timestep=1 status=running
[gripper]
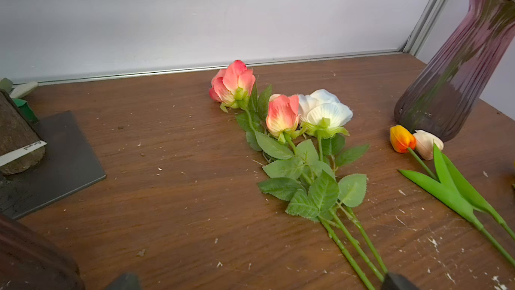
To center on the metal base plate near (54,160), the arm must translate left.
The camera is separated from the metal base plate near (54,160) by 304 mm.
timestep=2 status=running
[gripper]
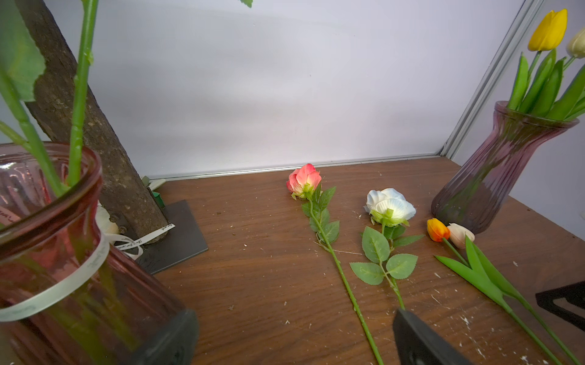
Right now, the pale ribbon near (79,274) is 125 mm from the gripper tips.
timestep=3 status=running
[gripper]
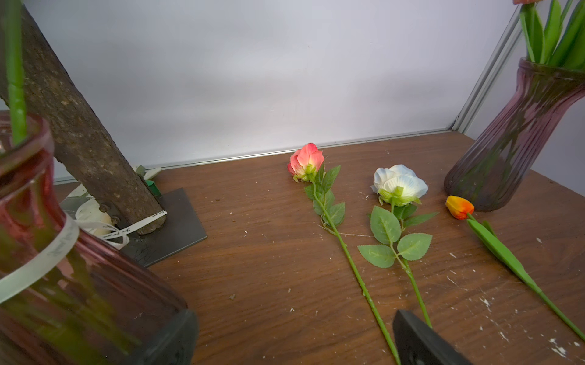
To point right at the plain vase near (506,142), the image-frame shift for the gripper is up.
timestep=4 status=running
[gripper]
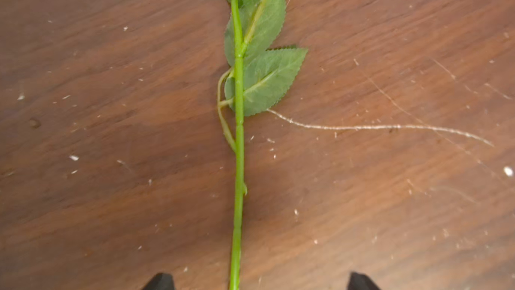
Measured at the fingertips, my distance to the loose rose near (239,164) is 65 mm.
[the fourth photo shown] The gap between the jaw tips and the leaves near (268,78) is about 101 mm.
